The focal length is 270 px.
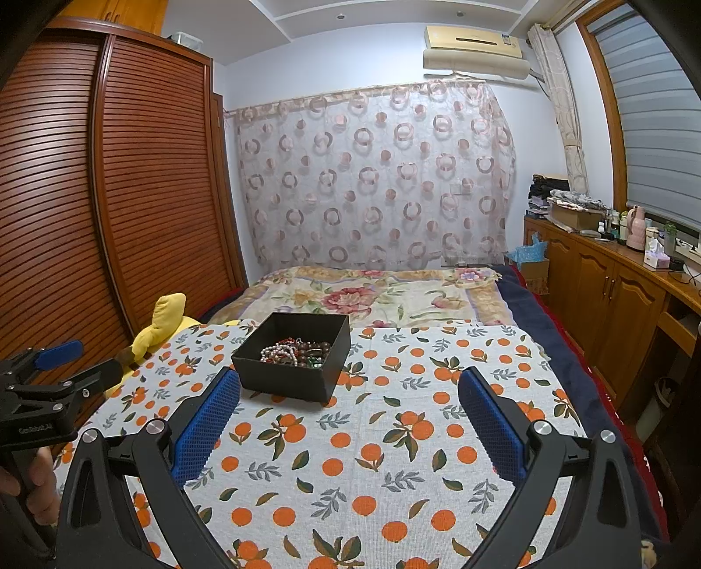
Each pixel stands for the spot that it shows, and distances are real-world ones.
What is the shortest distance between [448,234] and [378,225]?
1.896 ft

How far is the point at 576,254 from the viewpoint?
1.168 m

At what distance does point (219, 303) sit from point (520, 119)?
2533mm

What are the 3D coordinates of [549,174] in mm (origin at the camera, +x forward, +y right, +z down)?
(1557, 1607, -968)

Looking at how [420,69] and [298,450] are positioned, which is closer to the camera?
[298,450]

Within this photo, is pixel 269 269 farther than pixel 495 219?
Yes

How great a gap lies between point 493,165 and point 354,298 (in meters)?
1.566

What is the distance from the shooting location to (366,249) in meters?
2.206

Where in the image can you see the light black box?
(292, 358)

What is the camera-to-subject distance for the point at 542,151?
1.567m

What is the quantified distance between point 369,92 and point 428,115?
497mm

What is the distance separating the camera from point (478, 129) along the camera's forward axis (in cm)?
163.2

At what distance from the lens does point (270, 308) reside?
1166 mm

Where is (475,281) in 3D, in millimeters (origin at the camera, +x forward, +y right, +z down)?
(1275, 644, -73)

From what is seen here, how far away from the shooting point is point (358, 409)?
297 millimetres

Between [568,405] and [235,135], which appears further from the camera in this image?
[235,135]

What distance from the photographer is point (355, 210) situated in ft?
6.864

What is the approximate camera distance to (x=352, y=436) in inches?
10.28
